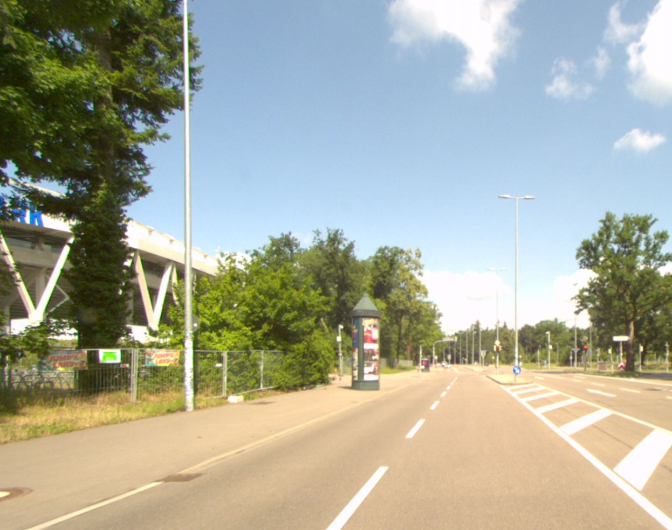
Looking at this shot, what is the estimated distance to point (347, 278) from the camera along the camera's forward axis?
231 ft

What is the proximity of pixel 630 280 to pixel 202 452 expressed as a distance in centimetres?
4340

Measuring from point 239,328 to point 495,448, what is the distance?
56.5ft

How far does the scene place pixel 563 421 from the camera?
37.3 feet

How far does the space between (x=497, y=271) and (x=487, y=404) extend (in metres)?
40.1

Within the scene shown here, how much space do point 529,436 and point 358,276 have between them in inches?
2516

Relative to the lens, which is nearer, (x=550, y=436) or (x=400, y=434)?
(x=550, y=436)

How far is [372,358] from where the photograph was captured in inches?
1062

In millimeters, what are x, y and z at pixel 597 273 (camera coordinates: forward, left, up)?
(43111, -24744, -181)

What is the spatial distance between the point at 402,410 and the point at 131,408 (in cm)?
845

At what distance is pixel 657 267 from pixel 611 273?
9408mm

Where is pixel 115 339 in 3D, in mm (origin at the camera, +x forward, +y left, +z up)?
(20270, 7423, -2819)

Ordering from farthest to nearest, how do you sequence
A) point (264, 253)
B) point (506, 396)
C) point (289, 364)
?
1. point (264, 253)
2. point (289, 364)
3. point (506, 396)

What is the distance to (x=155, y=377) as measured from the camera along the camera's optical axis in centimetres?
2214

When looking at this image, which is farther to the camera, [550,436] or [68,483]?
[550,436]

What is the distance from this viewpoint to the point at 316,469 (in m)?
7.98

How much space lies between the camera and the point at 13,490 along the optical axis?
7.99 metres

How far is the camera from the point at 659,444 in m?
7.56

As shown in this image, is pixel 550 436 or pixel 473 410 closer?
pixel 550 436

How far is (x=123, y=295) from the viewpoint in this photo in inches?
827

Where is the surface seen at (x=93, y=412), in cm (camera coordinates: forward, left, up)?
(1666, 687, -451)

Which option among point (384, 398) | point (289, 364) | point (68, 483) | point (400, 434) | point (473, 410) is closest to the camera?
point (68, 483)

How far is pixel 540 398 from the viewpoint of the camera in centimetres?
1841
